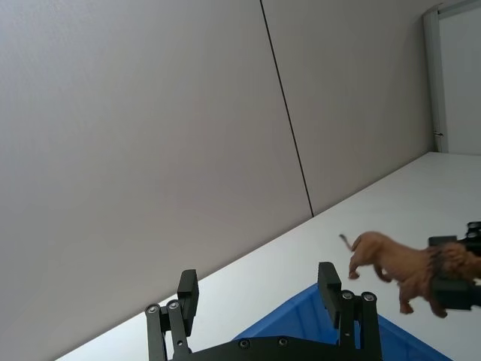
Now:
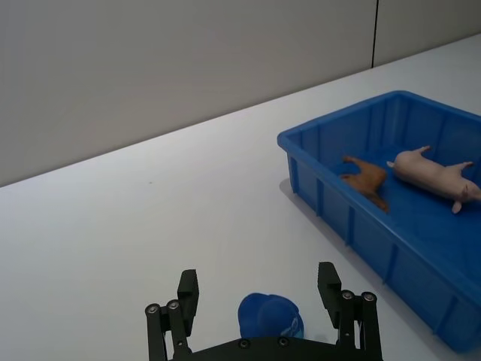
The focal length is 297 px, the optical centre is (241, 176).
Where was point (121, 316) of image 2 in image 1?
out of view
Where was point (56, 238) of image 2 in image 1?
out of view
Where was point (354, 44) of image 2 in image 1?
[290, 201]
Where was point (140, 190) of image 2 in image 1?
out of view
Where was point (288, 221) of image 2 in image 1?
out of view
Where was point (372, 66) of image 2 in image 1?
[313, 215]
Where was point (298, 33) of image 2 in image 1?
[234, 206]
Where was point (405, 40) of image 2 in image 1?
[336, 187]
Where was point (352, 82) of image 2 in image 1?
[295, 239]
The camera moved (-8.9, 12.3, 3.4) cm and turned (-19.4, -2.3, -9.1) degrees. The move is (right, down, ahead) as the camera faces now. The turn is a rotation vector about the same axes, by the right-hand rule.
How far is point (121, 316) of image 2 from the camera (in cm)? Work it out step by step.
Match in image 1: out of view, so can't triangulate
Depth ≈ 24.8 cm
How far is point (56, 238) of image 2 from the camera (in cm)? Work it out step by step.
Match in image 1: out of view, so can't triangulate
Depth ≈ 33.6 cm
